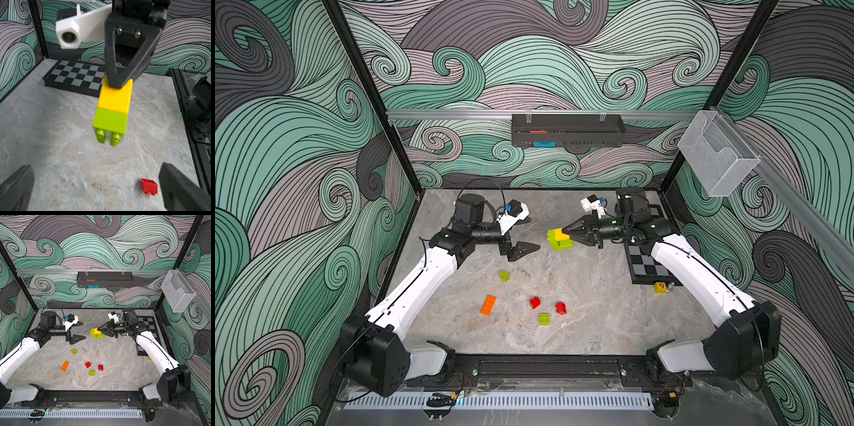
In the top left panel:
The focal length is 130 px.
Going by the hand-eye camera, the hand must shift toward the partly built giraffe at column 113, row 105 up.
The horizontal offset in the image from the tool tip to the partly built giraffe at column 113, row 105 is 19 mm to the right.
Relative to the camera, the partly built giraffe at column 113, row 105 sits at a depth of 143 mm.
